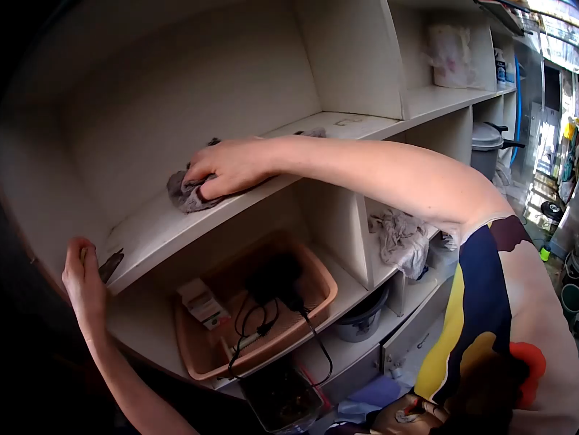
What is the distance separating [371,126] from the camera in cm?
33.7

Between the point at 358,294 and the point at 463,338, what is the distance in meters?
0.379

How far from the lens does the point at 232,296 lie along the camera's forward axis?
594 millimetres

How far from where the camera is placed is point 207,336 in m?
0.514

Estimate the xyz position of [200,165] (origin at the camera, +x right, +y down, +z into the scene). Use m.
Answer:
(-0.113, -0.065, 0.259)

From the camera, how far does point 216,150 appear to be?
0.256 m

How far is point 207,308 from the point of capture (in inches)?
19.80

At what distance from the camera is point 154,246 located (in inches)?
9.58

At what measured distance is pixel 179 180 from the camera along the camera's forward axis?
292 millimetres

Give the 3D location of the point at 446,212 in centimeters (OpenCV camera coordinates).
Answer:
(14.9, -0.7, 17.5)

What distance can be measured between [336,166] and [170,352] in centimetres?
49.3

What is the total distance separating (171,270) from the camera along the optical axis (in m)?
0.485

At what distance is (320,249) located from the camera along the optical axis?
0.677 m

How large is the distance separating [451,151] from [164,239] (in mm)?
729

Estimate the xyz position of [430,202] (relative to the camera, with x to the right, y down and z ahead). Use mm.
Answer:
(132, -15, 180)
